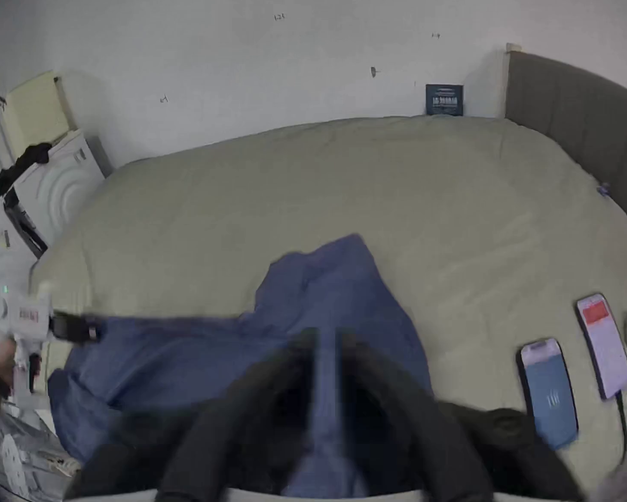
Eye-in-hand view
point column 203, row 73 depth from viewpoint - 0.800 m
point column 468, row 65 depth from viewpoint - 0.663 m
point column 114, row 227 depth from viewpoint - 0.598 m
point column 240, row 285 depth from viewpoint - 0.380 m
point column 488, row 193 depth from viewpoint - 0.408 m
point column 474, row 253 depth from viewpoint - 0.330 m
